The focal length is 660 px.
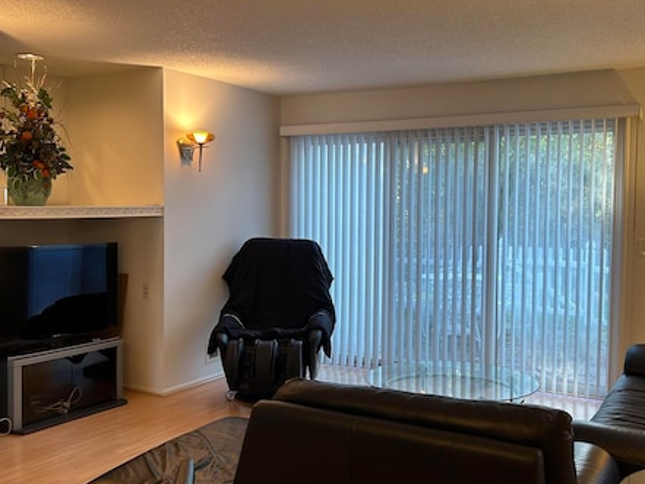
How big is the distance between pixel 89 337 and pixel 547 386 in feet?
11.7

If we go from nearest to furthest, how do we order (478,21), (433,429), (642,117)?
(433,429)
(478,21)
(642,117)

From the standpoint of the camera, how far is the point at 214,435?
309cm

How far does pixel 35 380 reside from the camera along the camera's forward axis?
4.54 metres

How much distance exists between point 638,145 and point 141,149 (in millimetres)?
3811

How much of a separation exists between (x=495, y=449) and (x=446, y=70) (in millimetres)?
3747

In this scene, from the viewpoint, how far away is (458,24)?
373cm

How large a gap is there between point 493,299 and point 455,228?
661 mm

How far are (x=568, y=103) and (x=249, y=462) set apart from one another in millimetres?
3999

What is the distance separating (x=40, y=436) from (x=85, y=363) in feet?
2.14

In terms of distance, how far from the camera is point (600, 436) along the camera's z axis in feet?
8.35

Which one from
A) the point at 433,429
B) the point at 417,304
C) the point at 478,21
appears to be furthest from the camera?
the point at 417,304

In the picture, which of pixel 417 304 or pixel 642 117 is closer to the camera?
pixel 642 117

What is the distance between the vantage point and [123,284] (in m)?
5.49

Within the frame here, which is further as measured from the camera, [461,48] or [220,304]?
[220,304]

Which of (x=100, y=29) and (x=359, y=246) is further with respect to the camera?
(x=359, y=246)

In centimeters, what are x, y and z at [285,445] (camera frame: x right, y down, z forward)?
(-11, 63, 205)

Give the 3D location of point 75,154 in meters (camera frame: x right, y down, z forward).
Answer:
(-2.09, -0.74, 5.71)

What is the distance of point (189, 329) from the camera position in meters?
5.52

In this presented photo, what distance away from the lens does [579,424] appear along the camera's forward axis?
8.68ft

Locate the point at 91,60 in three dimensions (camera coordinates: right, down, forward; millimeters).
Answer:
(-1686, -1327, 4924)

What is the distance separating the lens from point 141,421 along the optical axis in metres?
4.64

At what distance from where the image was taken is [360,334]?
6.01 m
